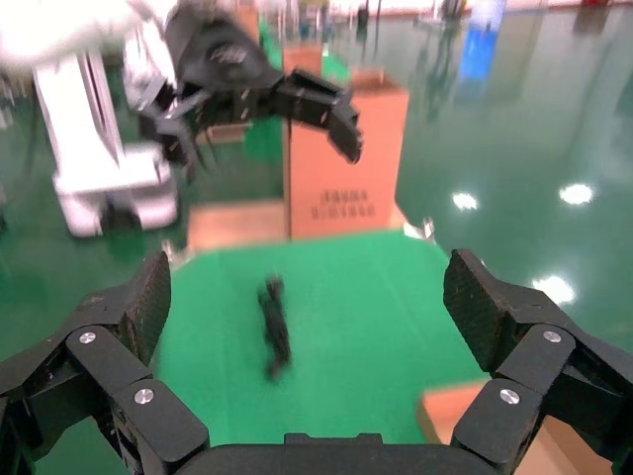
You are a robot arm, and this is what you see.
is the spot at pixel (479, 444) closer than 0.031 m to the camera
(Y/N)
N.
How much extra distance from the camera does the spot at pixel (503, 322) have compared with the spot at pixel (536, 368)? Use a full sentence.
Relative to the spot at pixel (536, 368), the spot at pixel (503, 322) is further back by 0.025 m.
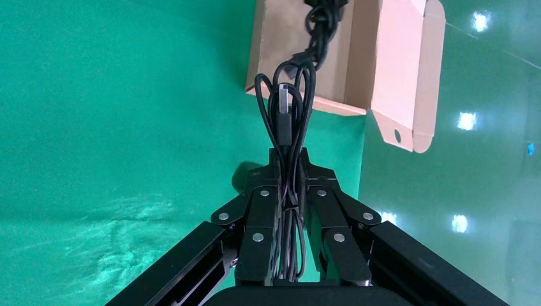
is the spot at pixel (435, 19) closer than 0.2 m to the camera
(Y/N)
N.
